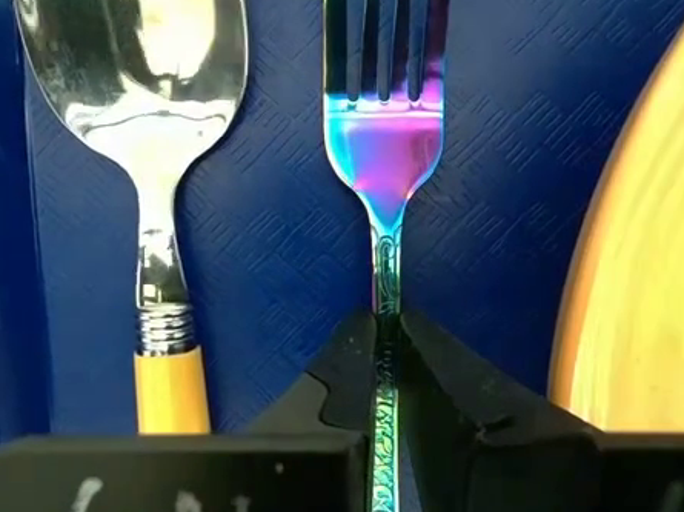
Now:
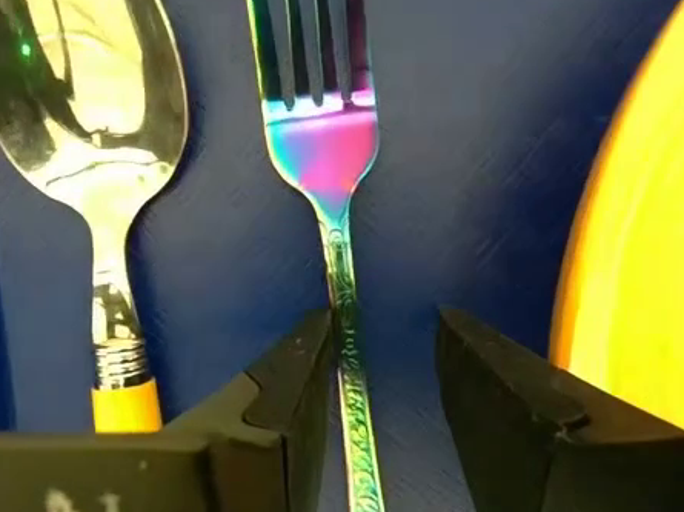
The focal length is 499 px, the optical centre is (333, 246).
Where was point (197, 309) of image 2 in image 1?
[247, 277]
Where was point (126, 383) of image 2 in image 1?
[170, 350]
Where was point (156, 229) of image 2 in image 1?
[206, 188]
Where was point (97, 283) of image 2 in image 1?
[142, 244]
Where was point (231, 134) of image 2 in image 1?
[292, 90]
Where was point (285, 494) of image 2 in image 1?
on the gripper
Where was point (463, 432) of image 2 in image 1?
on the gripper
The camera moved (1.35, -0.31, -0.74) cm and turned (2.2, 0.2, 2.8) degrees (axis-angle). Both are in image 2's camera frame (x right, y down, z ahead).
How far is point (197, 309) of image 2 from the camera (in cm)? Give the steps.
Match in image 1: (247, 277)
Lens distortion: small
Corrected for the turn = (247, 277) rotated by (-2.2, -0.2, -2.8) degrees = (247, 301)
Disparity in x = 247 - 197 = 50 px
Pixels from centre = 247 - 333 = -86 px
Depth = (focal length * move right - pixels from centre * move ahead) / disparity = (499 * 1.35 - (-86) * (-0.74)) / 50 = (673.65 - 63.64) / 50 = 610.01 / 50 = 12.2 cm
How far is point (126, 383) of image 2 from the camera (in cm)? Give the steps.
Match in image 1: (170, 350)
Lens distortion: small
Corrected for the turn = (170, 350) rotated by (-2.2, -0.2, -2.8) degrees = (172, 378)
Disparity in x = 172 - 126 = 46 px
Pixels from centre = 172 - 333 = -161 px
Depth = (focal length * move right - pixels from centre * move ahead) / disparity = (499 * 1.35 - (-161) * (-0.74)) / 46 = (673.65 - 119.14) / 46 = 554.51 / 46 = 12.1 cm
